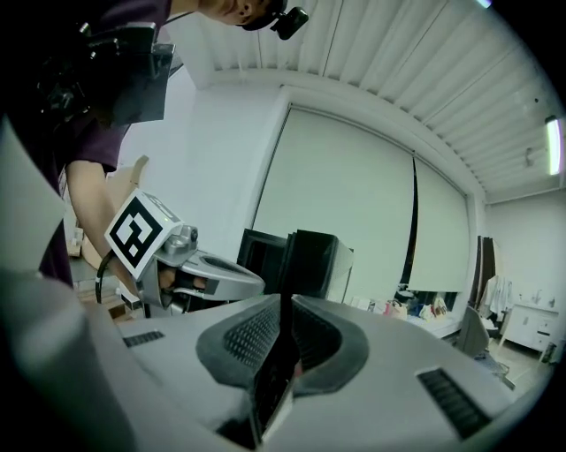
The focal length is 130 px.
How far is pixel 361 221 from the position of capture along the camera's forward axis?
1.184 m

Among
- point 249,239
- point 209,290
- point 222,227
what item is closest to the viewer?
point 209,290

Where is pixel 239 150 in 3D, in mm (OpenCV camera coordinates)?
(-391, -641, 999)

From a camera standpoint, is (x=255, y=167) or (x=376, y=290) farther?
(x=376, y=290)

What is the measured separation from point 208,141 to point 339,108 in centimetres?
143.4

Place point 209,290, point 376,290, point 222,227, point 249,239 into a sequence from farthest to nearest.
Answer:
point 376,290 → point 222,227 → point 249,239 → point 209,290

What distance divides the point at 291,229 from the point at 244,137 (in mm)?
917

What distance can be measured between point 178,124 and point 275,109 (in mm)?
1095

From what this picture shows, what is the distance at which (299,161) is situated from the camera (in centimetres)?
118.5

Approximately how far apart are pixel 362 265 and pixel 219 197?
1406 millimetres

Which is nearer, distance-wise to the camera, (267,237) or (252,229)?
(267,237)

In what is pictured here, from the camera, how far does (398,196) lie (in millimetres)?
1235

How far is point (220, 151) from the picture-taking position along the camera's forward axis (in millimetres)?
1002

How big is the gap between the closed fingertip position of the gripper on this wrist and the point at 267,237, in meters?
0.356

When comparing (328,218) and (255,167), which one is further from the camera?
(328,218)

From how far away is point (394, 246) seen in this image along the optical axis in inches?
46.94

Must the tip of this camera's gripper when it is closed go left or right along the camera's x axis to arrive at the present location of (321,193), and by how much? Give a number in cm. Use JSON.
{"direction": "right", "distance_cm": 33.2}

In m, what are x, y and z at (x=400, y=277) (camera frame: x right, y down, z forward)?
(1.286, 0.575, 1.175)

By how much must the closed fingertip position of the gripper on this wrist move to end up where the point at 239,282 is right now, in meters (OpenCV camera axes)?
(-0.050, 0.015, 0.045)

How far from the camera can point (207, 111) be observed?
1.036 m

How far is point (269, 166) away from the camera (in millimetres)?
1165

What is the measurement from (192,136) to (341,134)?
1.570 metres

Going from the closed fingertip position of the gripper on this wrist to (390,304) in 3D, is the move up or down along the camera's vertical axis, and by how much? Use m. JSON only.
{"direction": "down", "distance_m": 0.739}

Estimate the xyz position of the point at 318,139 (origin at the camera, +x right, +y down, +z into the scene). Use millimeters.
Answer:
(341, -900, 1219)

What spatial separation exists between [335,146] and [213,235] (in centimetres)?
143.9

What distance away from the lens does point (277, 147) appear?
1.187m

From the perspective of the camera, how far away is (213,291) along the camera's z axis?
13.6 centimetres
